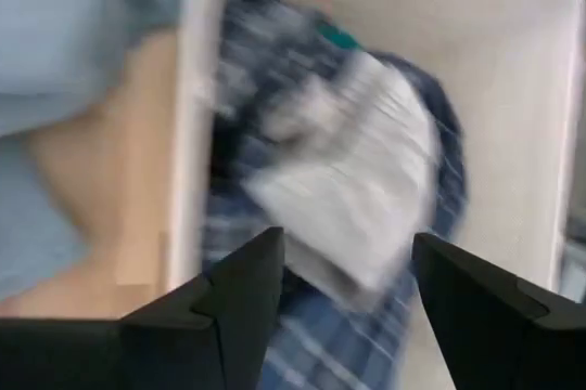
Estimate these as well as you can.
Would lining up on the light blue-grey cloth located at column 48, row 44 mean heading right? no
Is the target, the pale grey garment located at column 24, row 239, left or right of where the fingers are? left
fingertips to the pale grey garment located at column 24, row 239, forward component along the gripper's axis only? about 0.164 m
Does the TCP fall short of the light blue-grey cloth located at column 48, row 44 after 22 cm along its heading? no
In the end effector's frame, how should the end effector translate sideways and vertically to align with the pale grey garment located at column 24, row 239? left: 0.252 m, then down: 0.081 m
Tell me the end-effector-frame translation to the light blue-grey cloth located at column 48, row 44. left: 0.168 m, then up: 0.067 m, then forward: 0.130 m
